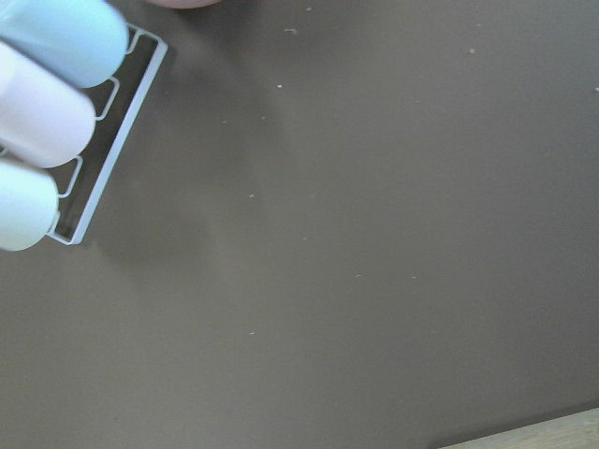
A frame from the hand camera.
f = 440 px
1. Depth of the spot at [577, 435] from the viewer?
Maybe 14.9 inches.
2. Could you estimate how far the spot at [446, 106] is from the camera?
Depth: 15.8 inches.
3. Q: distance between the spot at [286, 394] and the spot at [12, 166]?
About 12.1 inches, straight-line.
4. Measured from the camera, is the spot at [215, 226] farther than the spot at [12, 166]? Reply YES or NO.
YES
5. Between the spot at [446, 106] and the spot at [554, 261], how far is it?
My estimate is 6.7 inches.
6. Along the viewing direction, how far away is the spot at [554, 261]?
The depth is 15.3 inches.
